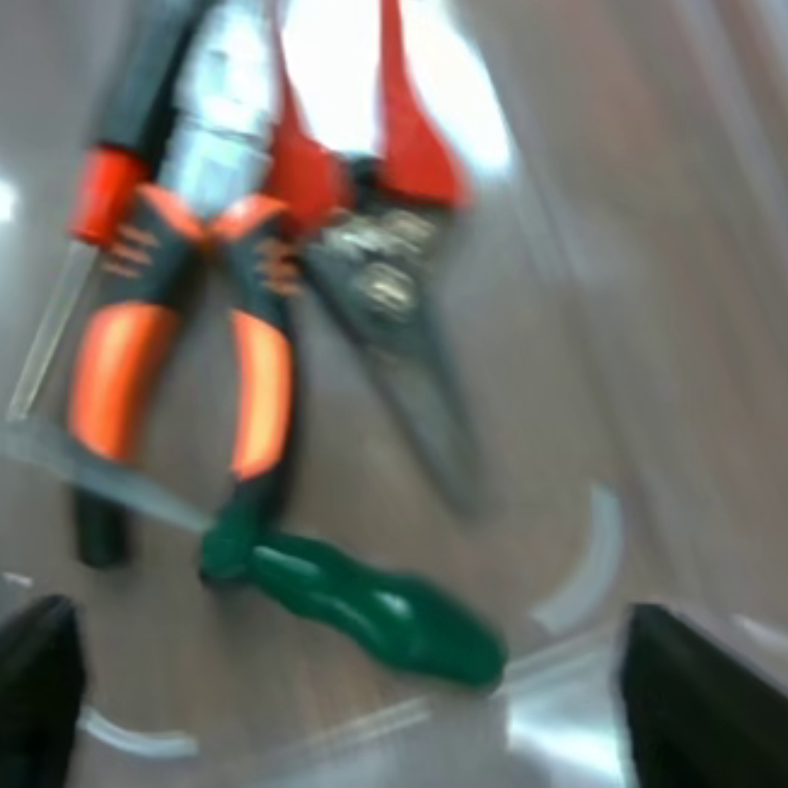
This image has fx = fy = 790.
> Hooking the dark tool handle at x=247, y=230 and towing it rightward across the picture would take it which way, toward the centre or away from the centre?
toward the centre
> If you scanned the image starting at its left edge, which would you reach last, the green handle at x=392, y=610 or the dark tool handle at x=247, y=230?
the green handle
